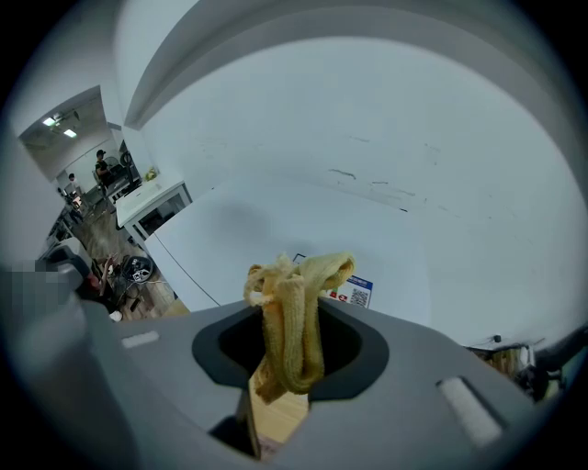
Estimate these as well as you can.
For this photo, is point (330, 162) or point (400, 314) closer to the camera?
point (400, 314)

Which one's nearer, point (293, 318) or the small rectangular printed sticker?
point (293, 318)

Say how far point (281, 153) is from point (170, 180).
121 centimeters

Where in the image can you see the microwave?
no microwave visible

